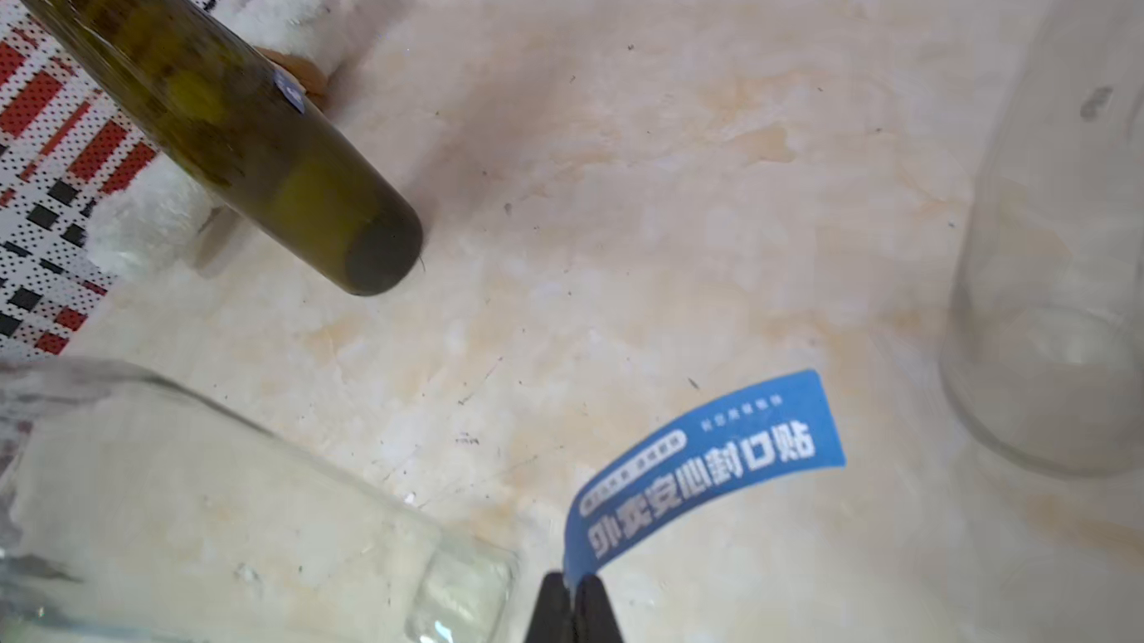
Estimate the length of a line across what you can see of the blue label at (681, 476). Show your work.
Actual size ≈ 5.2 cm
Edges: (565, 531), (828, 409)
Size in the image = √((828 − 565)² + (531 − 409)²) = 290 px
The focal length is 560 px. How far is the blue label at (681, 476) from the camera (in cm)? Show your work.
Distance = focal length × actual size / size in the image = 560 × 5.2 / 290 = 10.0 cm
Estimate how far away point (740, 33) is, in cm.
37.8
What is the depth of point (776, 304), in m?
0.282
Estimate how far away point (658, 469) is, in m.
0.103
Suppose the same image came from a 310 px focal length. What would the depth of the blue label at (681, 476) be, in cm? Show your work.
Distance = focal length × actual size / size in the image = 310 × 5.2 / 290 = 5.6 cm
